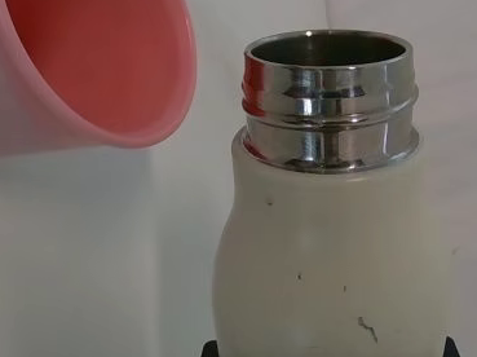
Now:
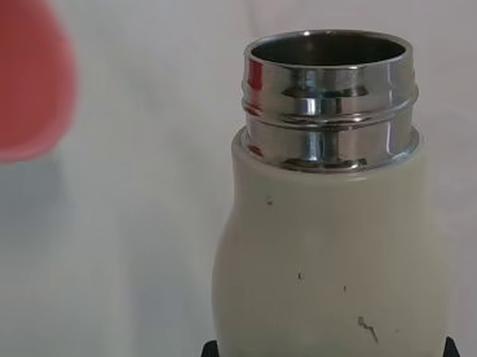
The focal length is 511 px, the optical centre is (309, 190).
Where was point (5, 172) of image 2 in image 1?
[96, 156]
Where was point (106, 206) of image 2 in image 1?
[187, 196]
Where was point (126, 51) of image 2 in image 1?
[211, 36]
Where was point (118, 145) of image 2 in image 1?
[200, 133]
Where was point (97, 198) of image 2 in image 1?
[179, 188]
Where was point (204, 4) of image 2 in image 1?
out of view
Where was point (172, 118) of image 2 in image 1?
hidden
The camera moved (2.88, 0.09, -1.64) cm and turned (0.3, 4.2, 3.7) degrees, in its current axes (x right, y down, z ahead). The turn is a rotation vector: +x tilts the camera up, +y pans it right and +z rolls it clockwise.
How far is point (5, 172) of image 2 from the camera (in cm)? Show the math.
In image 1: (96, 156)
Lens distortion: small
Corrected for the turn = (96, 156) rotated by (-0.3, -4.2, -3.7) degrees = (49, 173)
Parallax in x = 49 - 5 = 44 px
Pixels from centre = 49 - 309 = -260 px
Depth = (focal length * move right - pixels from centre * move ahead) / parallax = (511 * 2.88 - (-260) * (-1.64)) / 44 = (1471.68 - 426.4) / 44 = 1045.28 / 44 = 23.8 cm
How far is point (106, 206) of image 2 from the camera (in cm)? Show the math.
In image 1: (187, 196)
Lens distortion: small
Corrected for the turn = (187, 196) rotated by (-0.3, -4.2, -3.7) degrees = (147, 208)
Parallax in x = 147 - 106 = 41 px
Pixels from centre = 147 - 309 = -162 px
Depth = (focal length * move right - pixels from centre * move ahead) / parallax = (511 * 2.88 - (-162) * (-1.64)) / 41 = (1471.68 - 265.68) / 41 = 1206 / 41 = 29.4 cm
